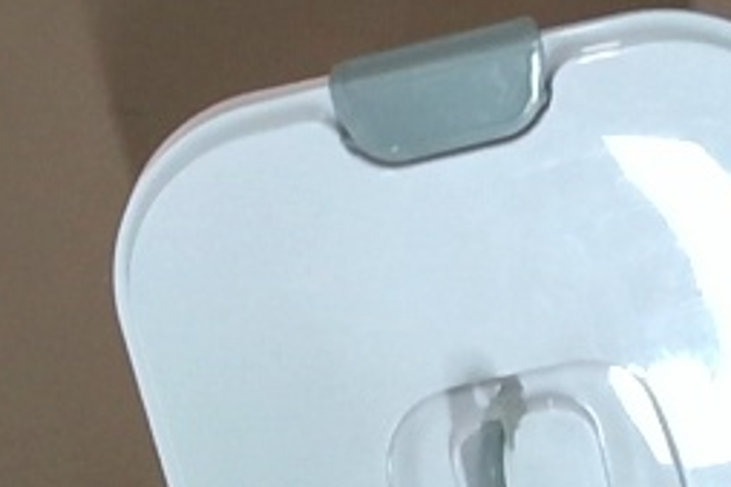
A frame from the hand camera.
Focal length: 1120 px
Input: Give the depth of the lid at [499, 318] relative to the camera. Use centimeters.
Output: 35
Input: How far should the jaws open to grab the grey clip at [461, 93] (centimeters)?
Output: 3
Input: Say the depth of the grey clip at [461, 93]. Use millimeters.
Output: 334
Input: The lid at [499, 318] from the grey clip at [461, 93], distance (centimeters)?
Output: 7
